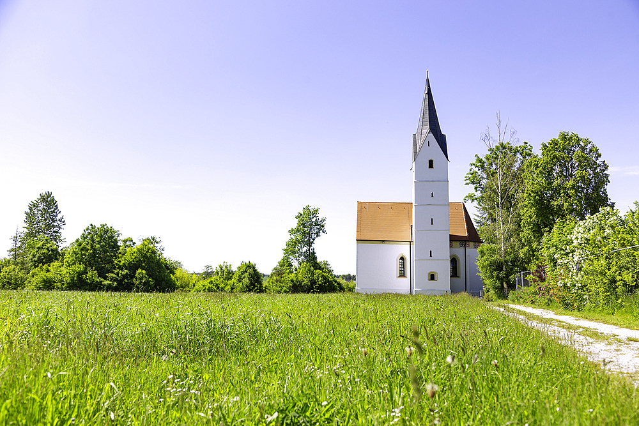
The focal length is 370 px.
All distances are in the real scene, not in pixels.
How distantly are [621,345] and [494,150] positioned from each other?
25547 millimetres

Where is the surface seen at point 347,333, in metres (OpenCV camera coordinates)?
(0.41, 1.73, 5.24)

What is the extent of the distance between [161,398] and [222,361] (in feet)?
3.48

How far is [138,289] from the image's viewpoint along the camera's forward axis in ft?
74.5

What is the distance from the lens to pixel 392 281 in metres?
37.0

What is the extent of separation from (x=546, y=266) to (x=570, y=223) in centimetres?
236

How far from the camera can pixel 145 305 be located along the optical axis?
7.53 metres

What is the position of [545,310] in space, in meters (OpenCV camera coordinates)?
(9.10, 3.94, 14.74)

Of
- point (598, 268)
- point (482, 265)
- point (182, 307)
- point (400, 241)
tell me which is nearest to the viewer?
point (182, 307)

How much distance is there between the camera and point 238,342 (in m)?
4.91

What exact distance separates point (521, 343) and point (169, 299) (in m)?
7.52

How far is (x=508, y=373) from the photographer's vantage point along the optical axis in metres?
3.10

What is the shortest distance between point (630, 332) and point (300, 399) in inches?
367

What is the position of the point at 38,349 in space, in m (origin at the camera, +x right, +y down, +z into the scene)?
(-2.70, 1.30, 3.51)

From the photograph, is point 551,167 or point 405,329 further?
point 551,167

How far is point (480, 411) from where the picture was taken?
238cm

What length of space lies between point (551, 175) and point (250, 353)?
2689cm

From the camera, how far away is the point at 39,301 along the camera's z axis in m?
8.48

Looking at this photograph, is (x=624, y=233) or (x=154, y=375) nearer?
(x=154, y=375)

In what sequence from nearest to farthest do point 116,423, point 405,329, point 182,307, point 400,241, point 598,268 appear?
point 116,423
point 405,329
point 182,307
point 598,268
point 400,241

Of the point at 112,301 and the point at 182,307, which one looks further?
the point at 112,301

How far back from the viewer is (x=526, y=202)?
2488 cm

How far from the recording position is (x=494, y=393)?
2771 millimetres
